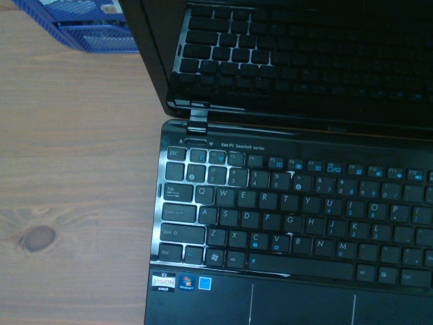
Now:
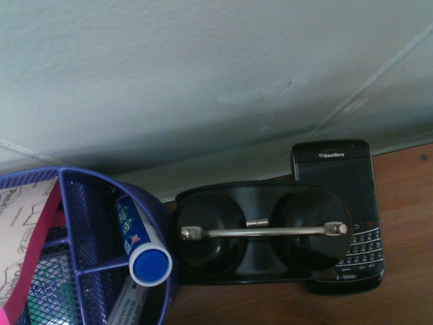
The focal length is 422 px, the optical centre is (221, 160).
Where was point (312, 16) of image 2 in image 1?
out of view
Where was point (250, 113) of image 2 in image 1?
out of view
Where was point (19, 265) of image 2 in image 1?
out of view
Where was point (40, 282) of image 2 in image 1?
out of view
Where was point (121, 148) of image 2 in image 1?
out of view
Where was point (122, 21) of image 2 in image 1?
out of view
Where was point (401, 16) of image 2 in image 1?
out of view
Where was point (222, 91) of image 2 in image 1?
out of view
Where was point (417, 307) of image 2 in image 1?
out of view
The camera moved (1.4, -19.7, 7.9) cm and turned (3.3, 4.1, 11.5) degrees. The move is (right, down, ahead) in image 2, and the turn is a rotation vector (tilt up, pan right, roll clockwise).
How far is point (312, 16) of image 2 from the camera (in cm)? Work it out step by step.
Same point in image 1: out of view, so can't triangulate
Depth ≈ 12.9 cm
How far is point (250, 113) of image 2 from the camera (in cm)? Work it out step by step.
Same point in image 1: out of view, so can't triangulate
Depth ≈ 23.0 cm
